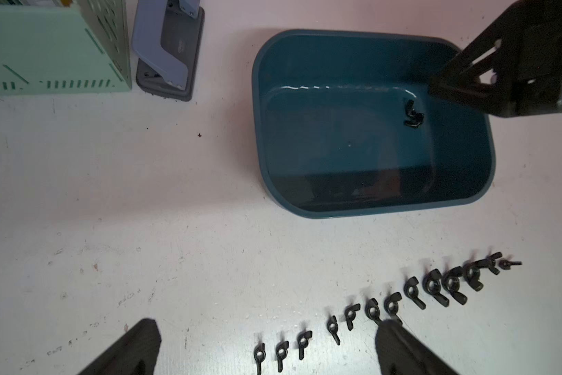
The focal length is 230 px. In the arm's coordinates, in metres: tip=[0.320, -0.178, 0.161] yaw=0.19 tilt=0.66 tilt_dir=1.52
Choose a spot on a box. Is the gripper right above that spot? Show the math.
Box: at (327, 142)
Where the gripper would land: (241, 280)
Error right in the image ≈ 0.099 m
Error up in the image ≈ 0.145 m
Image right, in the arm's axes = (cos(yaw), sin(yaw)) = (cos(0.19), sin(0.19)) = (0.982, 0.189)
Image up, in the arm's axes = (-sin(yaw), cos(yaw)) = (-0.189, 0.982)
Move = error right × image right + error up × image up = 0.099 × (0.982, 0.189) + 0.145 × (-0.189, 0.982) = (0.070, 0.161) m
Goal = tip + move = (0.320, -0.178) + (0.070, 0.161) = (0.390, -0.017) m
Distance to move = √(0.070² + 0.161²) = 0.176 m
Lined up (within 0.02 m)? 0.176 ≥ 0.02, so no
